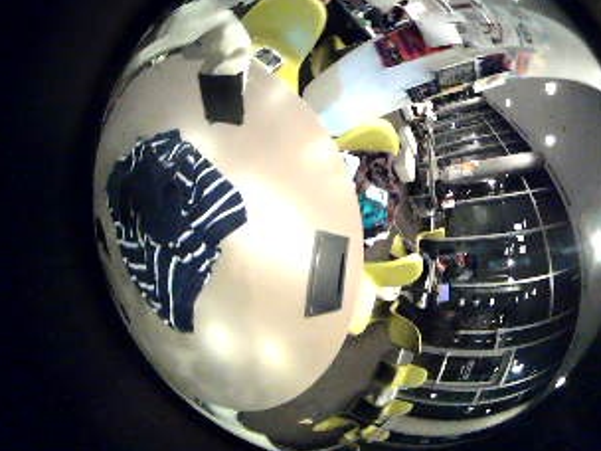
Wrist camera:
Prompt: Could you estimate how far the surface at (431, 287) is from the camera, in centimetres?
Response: approximately 119 centimetres

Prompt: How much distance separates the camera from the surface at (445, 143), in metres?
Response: approximately 3.10 metres

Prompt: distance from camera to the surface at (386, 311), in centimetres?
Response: approximately 162 centimetres

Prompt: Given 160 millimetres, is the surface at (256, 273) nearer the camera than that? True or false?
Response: false

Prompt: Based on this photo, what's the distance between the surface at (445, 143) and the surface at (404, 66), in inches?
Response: approximately 230 inches

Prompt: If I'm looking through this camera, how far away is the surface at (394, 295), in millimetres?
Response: approximately 1353 millimetres

